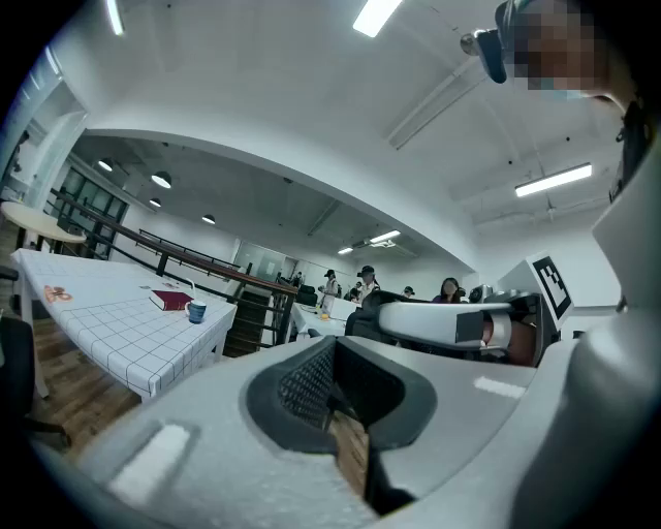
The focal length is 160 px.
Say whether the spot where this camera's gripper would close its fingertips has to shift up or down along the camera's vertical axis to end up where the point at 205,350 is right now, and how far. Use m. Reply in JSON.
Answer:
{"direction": "down", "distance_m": 0.335}

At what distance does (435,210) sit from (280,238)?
471.9 cm

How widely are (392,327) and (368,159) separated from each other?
2294 millimetres

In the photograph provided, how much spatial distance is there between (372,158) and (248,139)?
1.562m

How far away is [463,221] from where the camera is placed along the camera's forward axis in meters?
2.565

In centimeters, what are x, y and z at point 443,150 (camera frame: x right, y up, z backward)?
(175.3, 174.4, -182.5)

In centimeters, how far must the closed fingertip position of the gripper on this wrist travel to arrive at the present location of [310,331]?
120.2

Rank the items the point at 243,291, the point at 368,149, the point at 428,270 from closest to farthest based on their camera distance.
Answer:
the point at 368,149
the point at 428,270
the point at 243,291

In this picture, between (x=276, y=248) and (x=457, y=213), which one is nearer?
(x=457, y=213)

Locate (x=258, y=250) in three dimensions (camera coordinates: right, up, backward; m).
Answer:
(-2.564, 0.385, -5.202)

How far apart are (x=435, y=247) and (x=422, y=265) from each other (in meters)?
2.324

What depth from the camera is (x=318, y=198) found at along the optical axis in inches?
160.02

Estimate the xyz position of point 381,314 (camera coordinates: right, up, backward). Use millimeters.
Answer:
(41, -43, -120)

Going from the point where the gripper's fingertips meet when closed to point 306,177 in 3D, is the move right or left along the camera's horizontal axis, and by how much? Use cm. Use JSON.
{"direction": "left", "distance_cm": 27.7}

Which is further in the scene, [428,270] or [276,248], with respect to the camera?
[276,248]

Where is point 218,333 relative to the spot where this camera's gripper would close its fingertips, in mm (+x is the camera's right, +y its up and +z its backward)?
(-619, -335, -583)

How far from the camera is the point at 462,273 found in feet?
9.700

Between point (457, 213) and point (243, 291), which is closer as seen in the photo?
point (457, 213)

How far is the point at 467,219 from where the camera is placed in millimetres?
2650

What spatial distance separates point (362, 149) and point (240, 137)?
151.8 cm

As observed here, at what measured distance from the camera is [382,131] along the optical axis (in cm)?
195.1

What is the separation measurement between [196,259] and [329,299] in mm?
1515

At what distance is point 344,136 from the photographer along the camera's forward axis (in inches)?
69.45

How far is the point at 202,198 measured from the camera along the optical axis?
460.5 centimetres

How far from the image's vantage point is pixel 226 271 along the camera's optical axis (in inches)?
47.73

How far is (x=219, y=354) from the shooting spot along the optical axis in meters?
0.928

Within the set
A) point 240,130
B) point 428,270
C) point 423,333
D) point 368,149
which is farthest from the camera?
point 428,270
